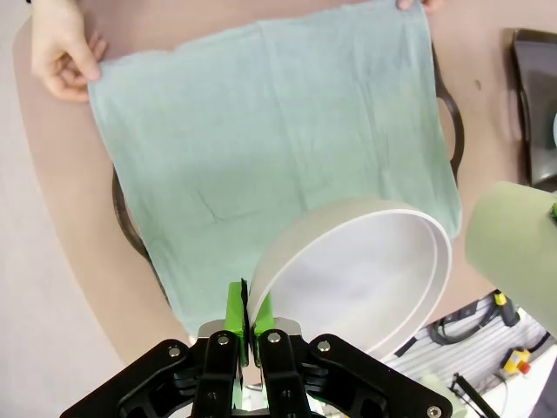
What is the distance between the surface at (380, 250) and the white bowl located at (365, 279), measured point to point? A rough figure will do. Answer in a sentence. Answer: The straight-line distance between the surface at (380, 250) and the white bowl located at (365, 279) is 2 cm.
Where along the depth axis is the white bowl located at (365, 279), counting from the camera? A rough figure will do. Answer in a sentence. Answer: The depth of the white bowl located at (365, 279) is 18 cm.
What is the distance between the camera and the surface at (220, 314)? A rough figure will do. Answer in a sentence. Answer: Judging by eye, the surface at (220, 314) is 37 cm from the camera.
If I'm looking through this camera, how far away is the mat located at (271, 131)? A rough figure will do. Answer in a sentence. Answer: The distance between the lens and the mat located at (271, 131) is 34 cm.
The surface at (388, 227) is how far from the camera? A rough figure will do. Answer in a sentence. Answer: The surface at (388, 227) has a depth from the camera of 15 cm.
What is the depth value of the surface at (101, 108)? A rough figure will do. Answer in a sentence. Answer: Along the camera's viewing axis, the surface at (101, 108) is 29 cm out.
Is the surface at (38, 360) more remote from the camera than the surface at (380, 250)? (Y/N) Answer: Y
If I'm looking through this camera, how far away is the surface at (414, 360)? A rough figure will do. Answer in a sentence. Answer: The camera sees the surface at (414, 360) at a depth of 67 cm.
